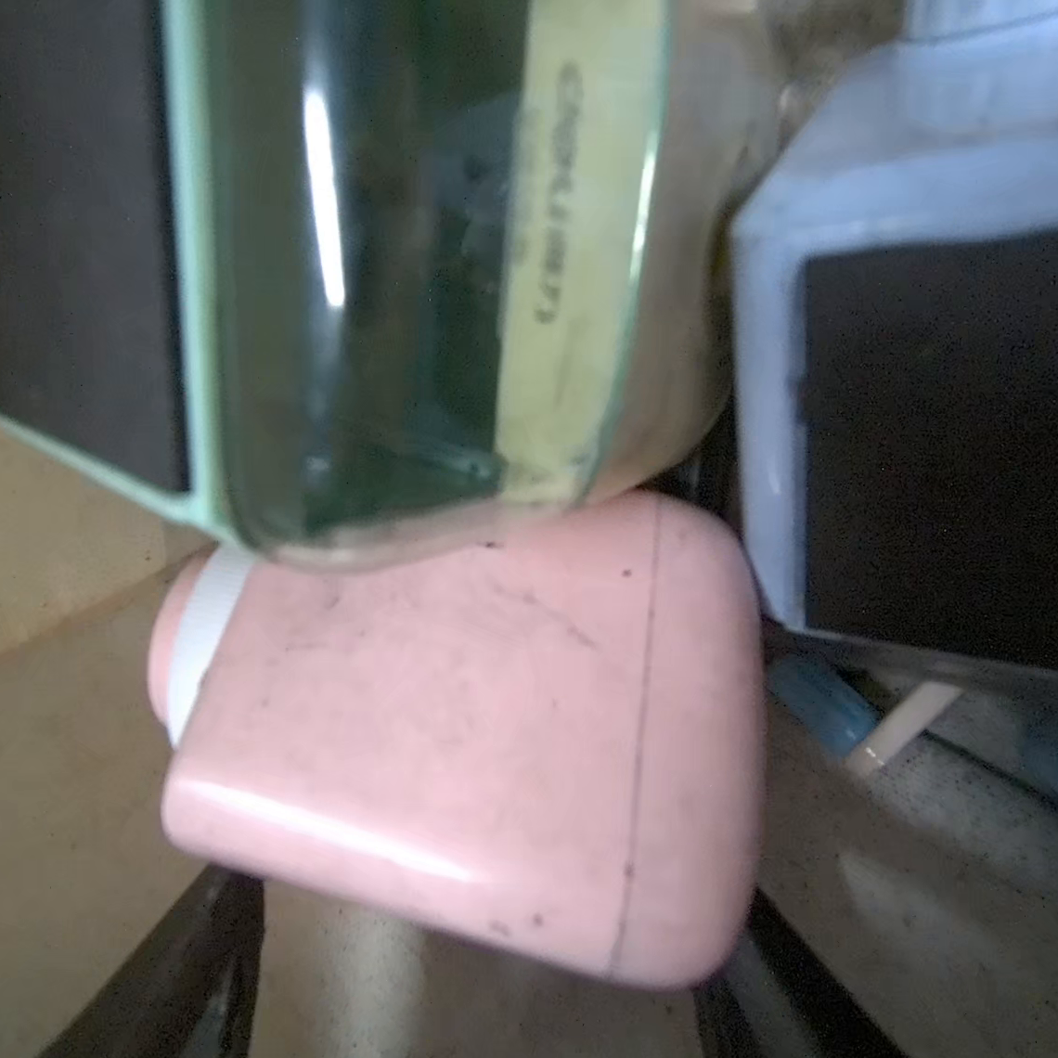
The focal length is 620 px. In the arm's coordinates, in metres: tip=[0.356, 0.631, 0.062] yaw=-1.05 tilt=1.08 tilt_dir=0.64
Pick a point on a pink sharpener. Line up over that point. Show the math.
Pink sharpener: at (448, 752)
Spot straight below the gripper: (483, 898)
Gap right in the image ≈ 0.004 m
Gap up in the image ≈ 0.009 m
Image right, in the arm's axes = (cos(yaw), sin(yaw)) = (cos(-1.05), sin(-1.05)) = (0.498, -0.867)
Image up, in the arm's axes = (-sin(yaw), cos(yaw)) = (0.867, 0.498)
Move = gap right * image right + gap up * image up = 0.004 * (0.498, -0.867) + 0.009 * (0.867, 0.498) = (0.010, 0.001) m
Target = tip + move = (0.356, 0.631) + (0.010, 0.001) = (0.366, 0.632) m
Distance to move = sqrt(0.010^2 + 0.001^2) = 0.010 m
Already lined up (within 0.02 m)? 0.010 < 0.02, so yes
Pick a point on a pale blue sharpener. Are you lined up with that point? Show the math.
Pale blue sharpener: at (1047, 432)
Spot straight below the gripper: (483, 898)
Gap right in the image ≈ 0.061 m
Gap up in the image ≈ 0.026 m
Image right, in the arm's axes = (cos(yaw), sin(yaw)) = (cos(-1.05), sin(-1.05)) = (0.498, -0.867)
Image up, in the arm's axes = (-sin(yaw), cos(yaw)) = (0.867, 0.498)
Move = gap right * image right + gap up * image up = 0.061 * (0.498, -0.867) + 0.026 * (0.867, 0.498) = (0.053, -0.040) m
Target = tip + move = (0.356, 0.631) + (0.053, -0.040) = (0.409, 0.591) m
Distance to move = sqrt(0.053^2 + (-0.040)^2) = 0.066 m
Lined up (within 0.02 m)? 0.066 >= 0.02, so no
